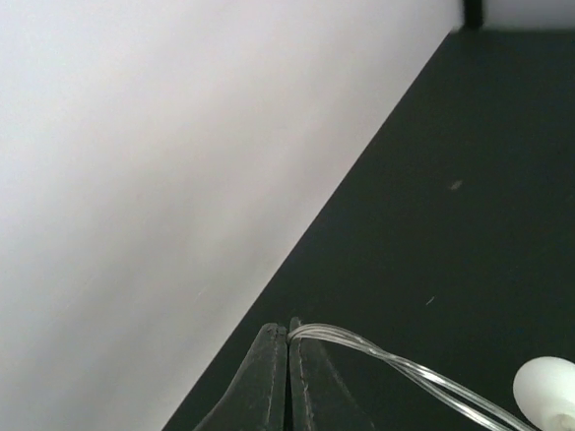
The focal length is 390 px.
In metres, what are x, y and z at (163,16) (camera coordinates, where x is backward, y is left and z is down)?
(-0.295, 0.096, -0.154)

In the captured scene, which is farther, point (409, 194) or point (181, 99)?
point (409, 194)

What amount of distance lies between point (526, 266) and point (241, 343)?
0.307m

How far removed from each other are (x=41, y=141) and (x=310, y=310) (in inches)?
11.88

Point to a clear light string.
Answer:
(435, 376)

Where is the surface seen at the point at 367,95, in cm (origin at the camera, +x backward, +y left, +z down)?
(-52.0, -10.9, -16.2)

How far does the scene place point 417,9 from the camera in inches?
21.61

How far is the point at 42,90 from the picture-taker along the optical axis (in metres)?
0.253

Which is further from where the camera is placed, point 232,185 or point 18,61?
point 232,185

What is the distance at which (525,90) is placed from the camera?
49.8 cm

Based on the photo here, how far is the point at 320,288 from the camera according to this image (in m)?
0.444

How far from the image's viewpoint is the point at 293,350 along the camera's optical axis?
80mm

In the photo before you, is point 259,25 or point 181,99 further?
point 259,25

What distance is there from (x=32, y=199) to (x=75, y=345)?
13.4 centimetres

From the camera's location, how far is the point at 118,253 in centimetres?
32.9

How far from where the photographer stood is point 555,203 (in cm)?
39.4

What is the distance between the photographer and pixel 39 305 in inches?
11.57

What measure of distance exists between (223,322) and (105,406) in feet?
0.461
